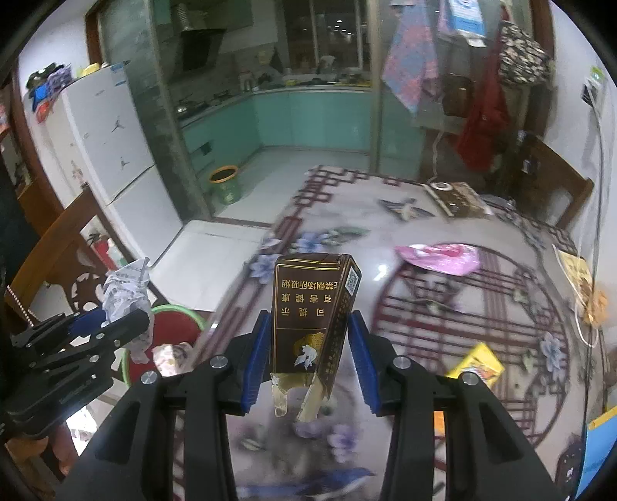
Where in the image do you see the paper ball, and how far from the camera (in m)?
[126, 293], 0.144 m

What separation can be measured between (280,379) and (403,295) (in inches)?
11.71

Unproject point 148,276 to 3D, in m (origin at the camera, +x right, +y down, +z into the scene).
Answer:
(-0.150, 0.016, 0.183)

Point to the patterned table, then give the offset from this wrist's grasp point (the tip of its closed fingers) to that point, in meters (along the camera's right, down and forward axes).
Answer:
(442, 315), offset (0.210, 0.052, 0.195)

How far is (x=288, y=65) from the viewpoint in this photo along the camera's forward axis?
2.224 metres

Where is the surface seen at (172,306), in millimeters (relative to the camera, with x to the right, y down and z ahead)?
(-304, 103, 456)

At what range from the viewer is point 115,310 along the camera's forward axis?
0.434 feet

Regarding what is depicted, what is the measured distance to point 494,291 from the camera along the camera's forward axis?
1.104 ft

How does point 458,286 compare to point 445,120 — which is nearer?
point 458,286

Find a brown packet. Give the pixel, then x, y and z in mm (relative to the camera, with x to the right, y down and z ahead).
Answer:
(458,197), at (357, -148, 473)

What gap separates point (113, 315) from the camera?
13.1 cm

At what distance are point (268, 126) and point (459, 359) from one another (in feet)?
9.302

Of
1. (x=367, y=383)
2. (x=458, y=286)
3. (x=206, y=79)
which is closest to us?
(x=367, y=383)

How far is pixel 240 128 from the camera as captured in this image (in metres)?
2.161

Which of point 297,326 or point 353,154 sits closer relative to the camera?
point 297,326

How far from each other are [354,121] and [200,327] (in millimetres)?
2394

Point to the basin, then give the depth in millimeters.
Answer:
[181, 327], 492 millimeters

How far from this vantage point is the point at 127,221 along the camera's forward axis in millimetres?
1211

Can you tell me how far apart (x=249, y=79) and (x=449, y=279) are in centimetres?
310.2

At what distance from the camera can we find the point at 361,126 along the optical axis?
6.983 ft

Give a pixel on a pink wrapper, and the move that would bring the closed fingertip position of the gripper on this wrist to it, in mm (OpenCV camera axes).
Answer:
(440, 256), offset (229, -43, 241)

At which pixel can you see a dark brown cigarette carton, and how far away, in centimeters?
[312, 307], 11.9 centimeters

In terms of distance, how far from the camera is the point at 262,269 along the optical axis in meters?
0.417
